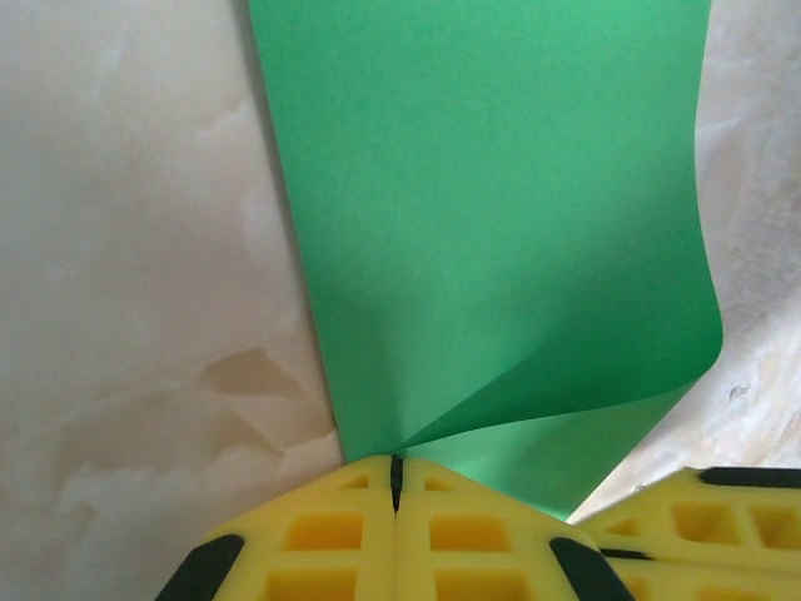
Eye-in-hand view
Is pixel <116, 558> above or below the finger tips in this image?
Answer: below
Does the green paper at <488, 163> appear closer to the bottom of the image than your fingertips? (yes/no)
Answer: no
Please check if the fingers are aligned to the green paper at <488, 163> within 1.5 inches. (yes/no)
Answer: no
